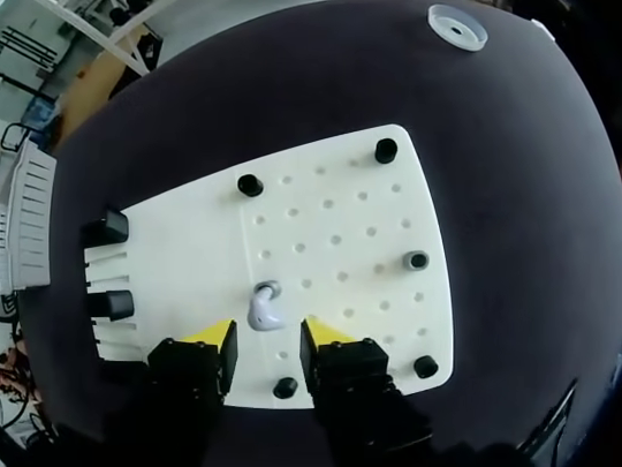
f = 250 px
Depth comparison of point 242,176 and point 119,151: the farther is point 119,151.
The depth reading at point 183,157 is 16.6 cm.
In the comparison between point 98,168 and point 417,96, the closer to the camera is point 417,96.
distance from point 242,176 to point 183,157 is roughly 7.0 cm
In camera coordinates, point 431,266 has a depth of 12.5 cm.
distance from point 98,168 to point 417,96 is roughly 31.8 cm
